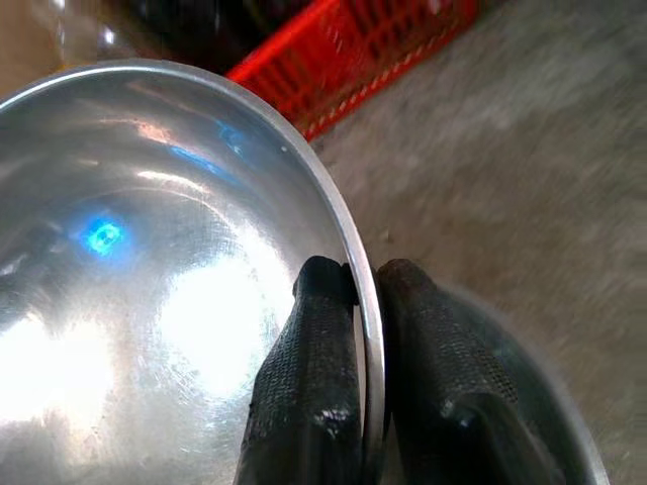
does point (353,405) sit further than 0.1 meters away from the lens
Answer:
No
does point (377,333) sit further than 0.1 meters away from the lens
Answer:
No
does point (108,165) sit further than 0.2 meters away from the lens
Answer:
No
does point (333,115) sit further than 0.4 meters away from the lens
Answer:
No
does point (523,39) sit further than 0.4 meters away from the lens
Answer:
No
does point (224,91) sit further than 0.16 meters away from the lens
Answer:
No
